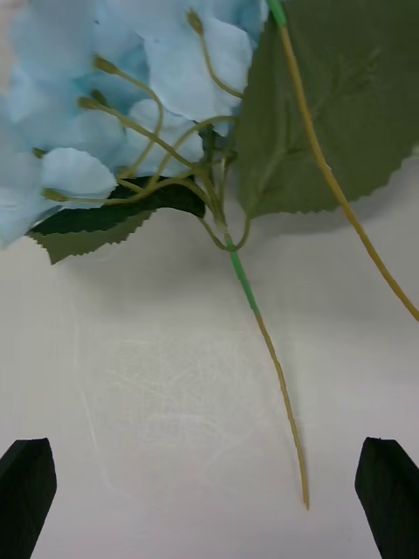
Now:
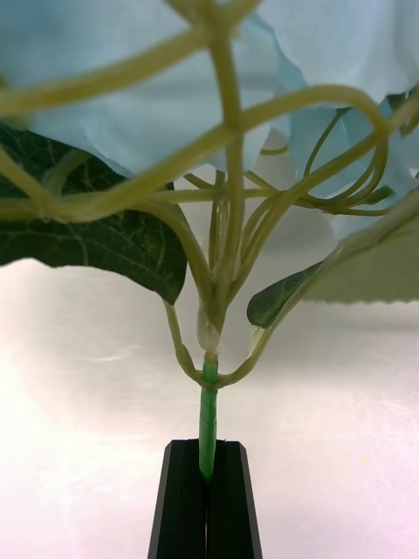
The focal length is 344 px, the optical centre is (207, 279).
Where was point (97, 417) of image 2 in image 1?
[99, 310]
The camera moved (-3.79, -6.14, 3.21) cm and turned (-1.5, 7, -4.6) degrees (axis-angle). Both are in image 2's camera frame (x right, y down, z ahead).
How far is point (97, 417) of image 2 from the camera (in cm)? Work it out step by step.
Same point in image 1: (99, 310)
Lens distortion: small
With the camera's turn undone = (99, 310) rotated by (1.5, -7, 4.6) degrees = (49, 291)
Disparity in y = 291 - 417 = -126 px
Pixels from centre = 291 - 279 = 12 px
Depth = (focal length × move down - pixels from centre × move ahead) / disparity = (344 × (-6.14) - 12 × 3.21) / (-126) = (-2112.16 - 38.52) / (-126) = -2150.68 / (-126) = 17.1 cm
